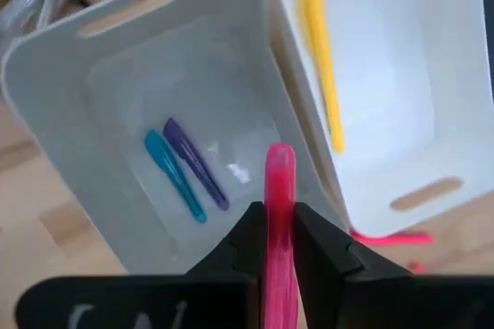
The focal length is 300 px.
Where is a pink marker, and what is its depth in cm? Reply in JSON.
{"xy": [278, 219], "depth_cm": 9.9}
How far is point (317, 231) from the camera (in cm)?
8.0
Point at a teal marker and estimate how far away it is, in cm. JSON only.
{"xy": [176, 175], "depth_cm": 24.3}
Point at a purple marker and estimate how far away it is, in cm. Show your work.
Position in the image: (196, 164)
Edges: (166, 122), (227, 209)
Size in pixels = sqrt((227 - 166)^2 + (209 - 122)^2) = 106 px
True size: about 9.0 cm
Depth = focal length * true size / size in pixels = 300 * 9.0 / 106 = 25.5 cm
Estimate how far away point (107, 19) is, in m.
0.156
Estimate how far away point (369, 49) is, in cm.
24.4
